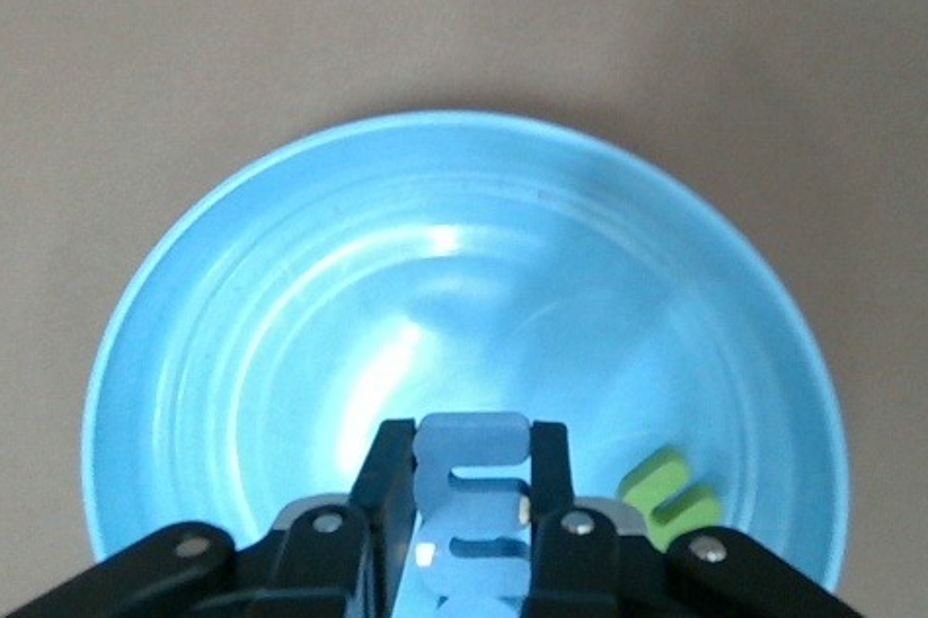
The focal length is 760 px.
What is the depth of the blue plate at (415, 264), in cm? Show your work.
Actual span: about 17.9 cm
Edges: (107, 326), (819, 357)
Span in the image = sqrt((819 - 107)^2 + (357 - 326)^2) = 713 px
Depth = focal length * actual span / span in the image = 760 * 17.9 / 713 = 19.1 cm
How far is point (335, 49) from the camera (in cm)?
21.0
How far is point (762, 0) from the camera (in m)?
0.199
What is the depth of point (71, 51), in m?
0.216
